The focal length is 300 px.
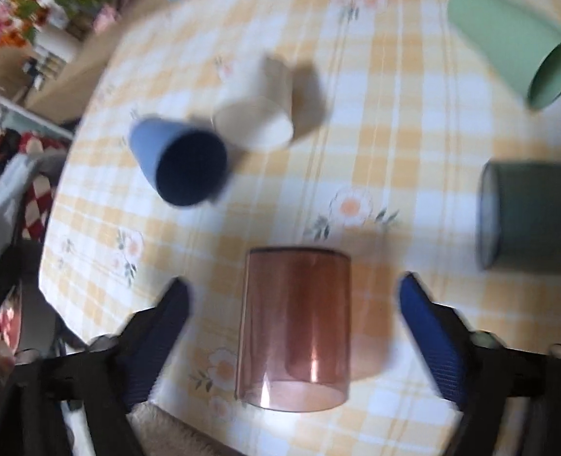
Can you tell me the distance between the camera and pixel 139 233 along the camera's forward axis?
304 mm

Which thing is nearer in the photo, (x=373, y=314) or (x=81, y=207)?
(x=373, y=314)

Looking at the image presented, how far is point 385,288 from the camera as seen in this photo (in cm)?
18.6

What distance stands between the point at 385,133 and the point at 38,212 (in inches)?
76.23

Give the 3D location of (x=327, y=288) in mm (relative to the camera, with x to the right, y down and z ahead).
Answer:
(24, 31, 149)

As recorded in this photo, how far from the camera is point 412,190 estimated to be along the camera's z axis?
0.19 meters

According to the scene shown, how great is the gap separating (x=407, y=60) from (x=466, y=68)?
0.171ft

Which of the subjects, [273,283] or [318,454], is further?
[318,454]

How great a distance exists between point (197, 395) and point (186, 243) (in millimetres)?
140

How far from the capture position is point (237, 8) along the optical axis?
0.33 metres

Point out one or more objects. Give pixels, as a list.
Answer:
- clear brown cup (296, 329)

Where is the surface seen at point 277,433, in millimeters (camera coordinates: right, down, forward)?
(-4, 160, 195)

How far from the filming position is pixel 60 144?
4.737 ft

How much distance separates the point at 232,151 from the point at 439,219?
0.18 metres

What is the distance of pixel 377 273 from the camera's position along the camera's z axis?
191 millimetres

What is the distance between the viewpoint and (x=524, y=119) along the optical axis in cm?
15.8

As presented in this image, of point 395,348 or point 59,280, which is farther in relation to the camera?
point 59,280

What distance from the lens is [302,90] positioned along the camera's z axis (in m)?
0.25
